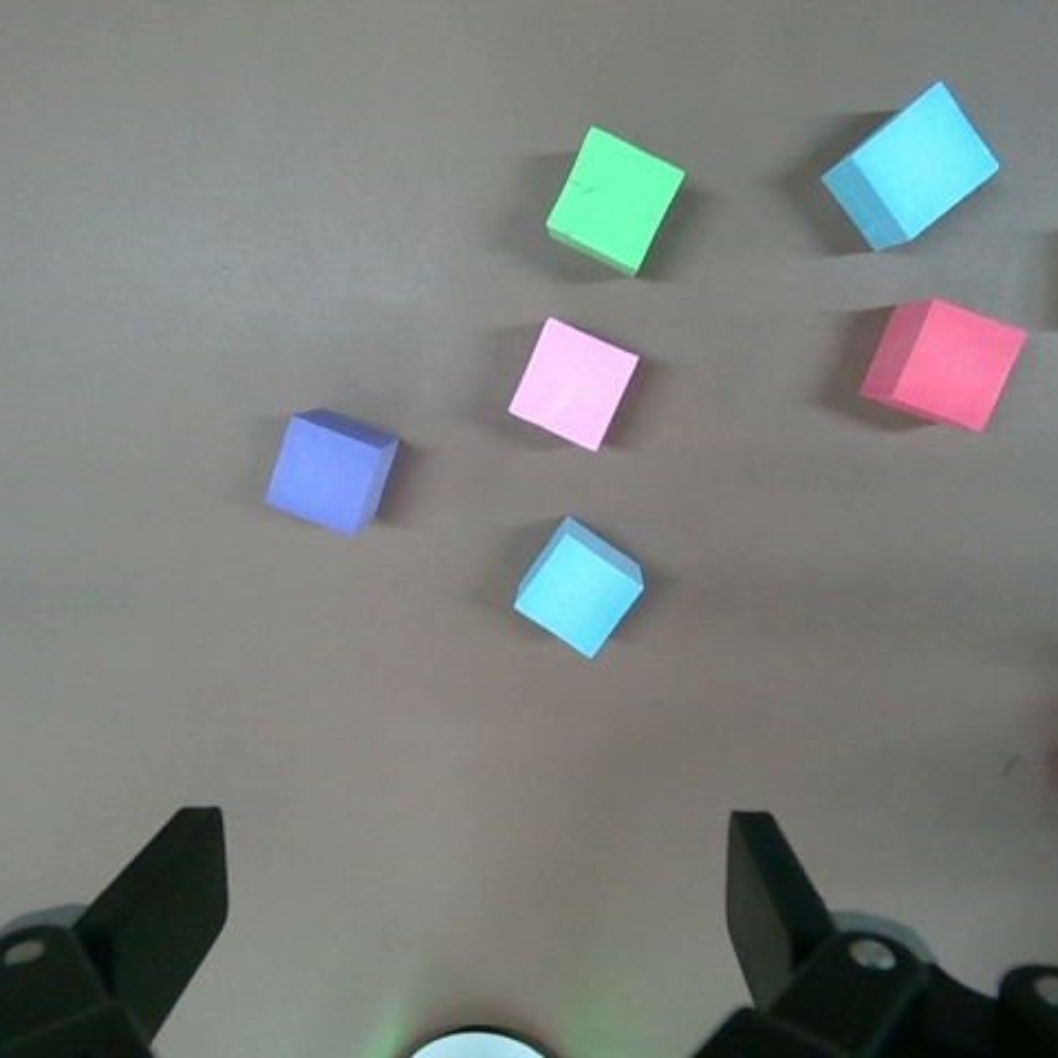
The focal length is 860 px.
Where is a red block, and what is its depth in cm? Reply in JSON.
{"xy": [946, 358], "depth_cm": 50.0}
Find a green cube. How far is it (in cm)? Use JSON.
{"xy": [618, 192], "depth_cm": 48.8}
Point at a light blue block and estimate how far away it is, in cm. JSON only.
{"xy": [926, 159], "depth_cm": 47.7}
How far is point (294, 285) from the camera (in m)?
0.57
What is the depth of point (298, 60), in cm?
53.8
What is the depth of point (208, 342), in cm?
57.9
